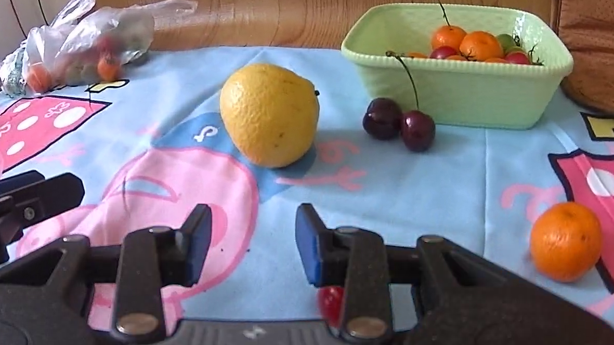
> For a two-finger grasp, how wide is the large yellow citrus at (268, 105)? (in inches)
Somewhere near 2.3 inches.
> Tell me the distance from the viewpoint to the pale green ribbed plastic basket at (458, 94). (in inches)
Approximately 9.0 inches.
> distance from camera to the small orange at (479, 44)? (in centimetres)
I'd say 28.5 centimetres.
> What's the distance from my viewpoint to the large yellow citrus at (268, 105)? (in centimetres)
The large yellow citrus at (268, 105) sits about 21.6 centimetres away.
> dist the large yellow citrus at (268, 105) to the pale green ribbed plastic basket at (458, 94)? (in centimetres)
About 12.7 centimetres.
